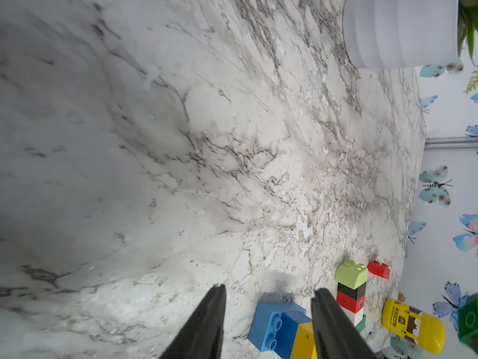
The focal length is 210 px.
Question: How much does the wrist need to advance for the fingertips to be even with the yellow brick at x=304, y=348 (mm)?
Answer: approximately 33mm

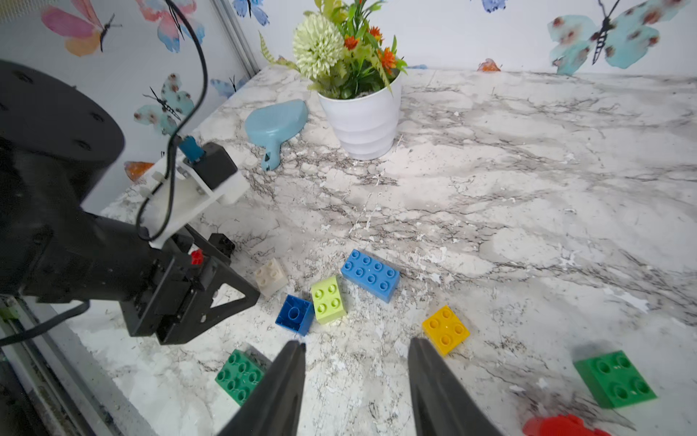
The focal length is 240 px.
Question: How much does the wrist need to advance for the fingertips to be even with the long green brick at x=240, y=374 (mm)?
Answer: approximately 94mm

